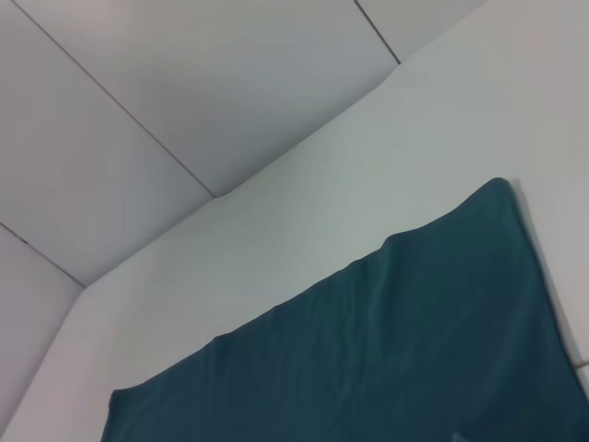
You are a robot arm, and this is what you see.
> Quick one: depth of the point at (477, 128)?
0.58 m
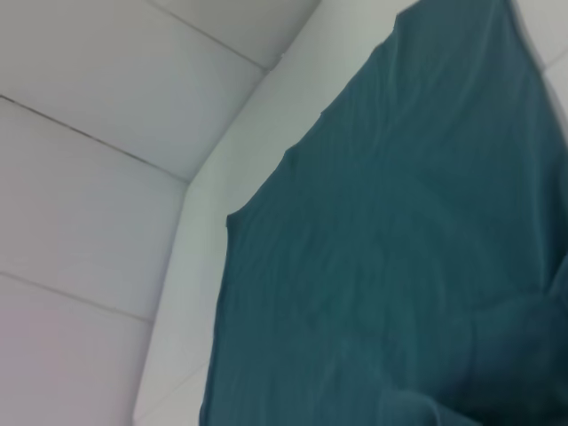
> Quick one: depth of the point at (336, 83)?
0.72 m
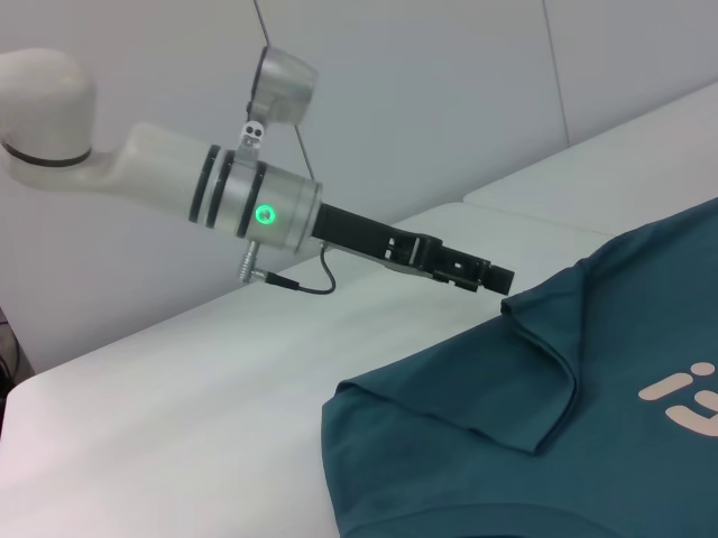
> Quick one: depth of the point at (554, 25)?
0.95 m
